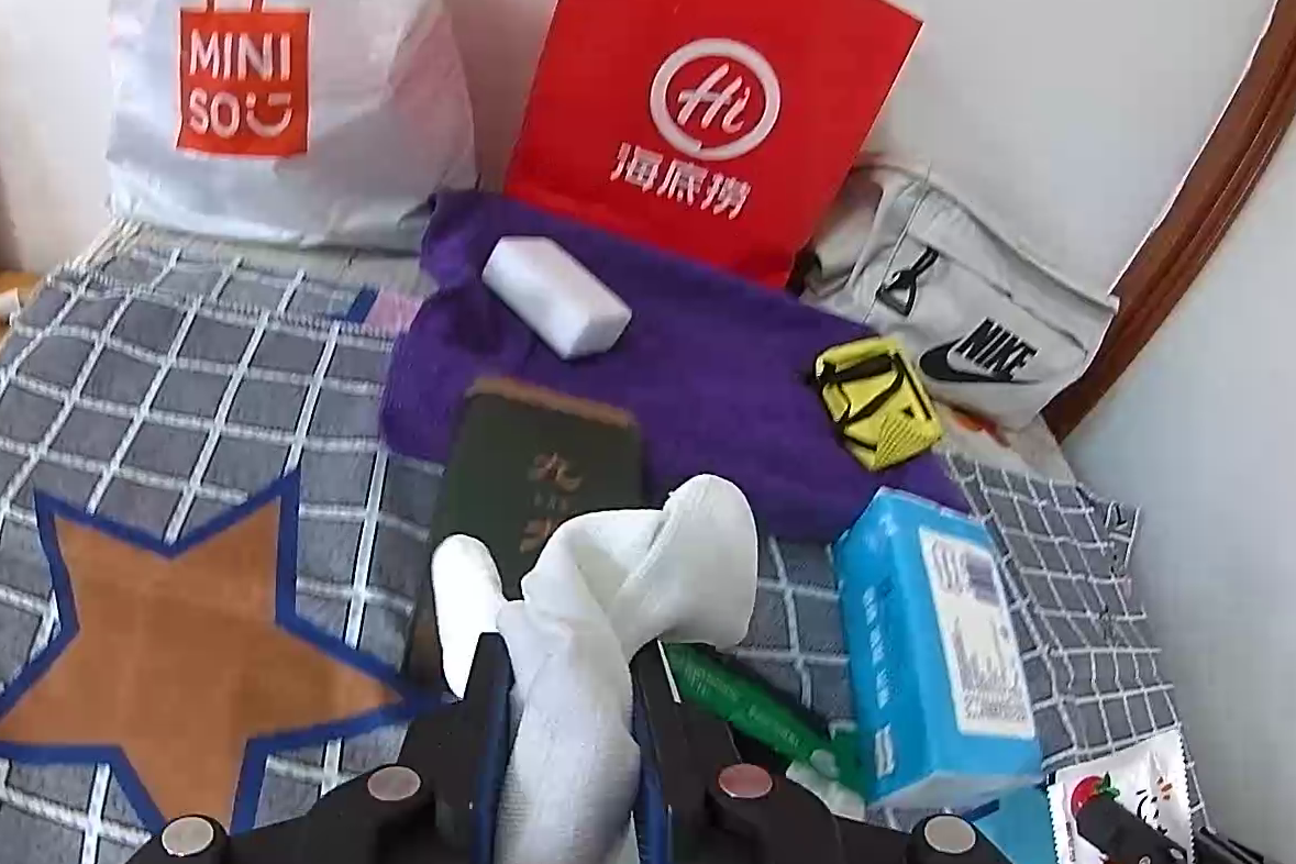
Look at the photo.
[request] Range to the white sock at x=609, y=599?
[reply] It's 12.2 centimeters away.
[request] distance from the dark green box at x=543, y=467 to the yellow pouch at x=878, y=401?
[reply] About 29.7 centimeters.
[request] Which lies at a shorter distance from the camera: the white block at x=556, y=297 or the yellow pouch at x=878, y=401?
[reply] Should be the white block.
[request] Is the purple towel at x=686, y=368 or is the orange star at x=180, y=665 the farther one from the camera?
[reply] I think the purple towel.
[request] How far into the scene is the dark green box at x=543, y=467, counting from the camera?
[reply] Depth: 26.4 centimeters.
